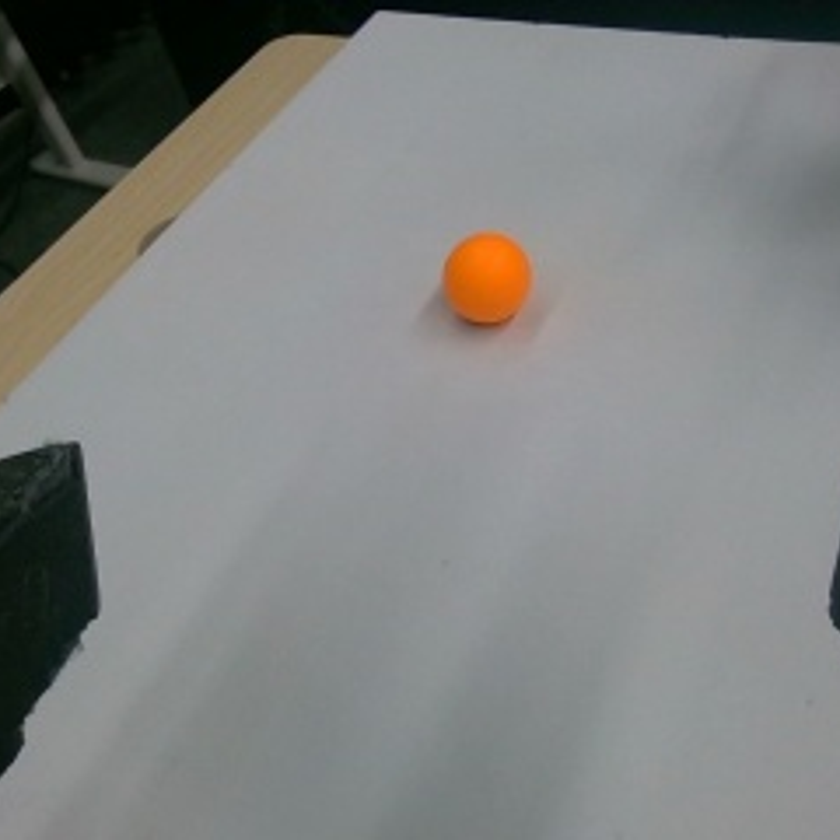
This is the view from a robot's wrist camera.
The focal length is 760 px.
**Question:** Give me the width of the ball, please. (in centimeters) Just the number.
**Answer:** 4.1

